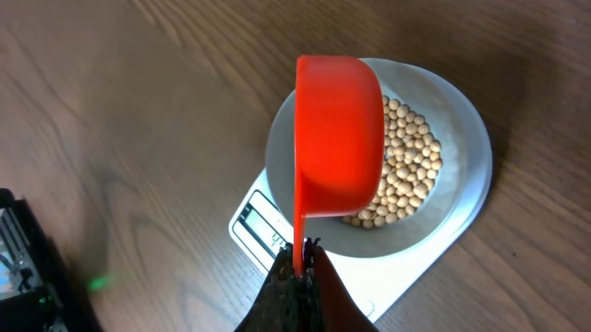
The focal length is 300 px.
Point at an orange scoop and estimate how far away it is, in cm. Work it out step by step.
Pixel: (339, 107)
Edge pixels: (295, 165), (381, 166)
Size in the image = sqrt((381 - 295)^2 + (166 - 165)^2) = 86 px
True size ≈ 2.8 cm
Depth = focal length * true size / size in the image = 300 * 2.8 / 86 = 9.8 cm
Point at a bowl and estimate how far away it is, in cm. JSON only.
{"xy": [411, 84], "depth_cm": 17.6}
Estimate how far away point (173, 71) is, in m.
0.36
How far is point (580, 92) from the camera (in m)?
0.20
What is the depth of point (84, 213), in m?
0.43
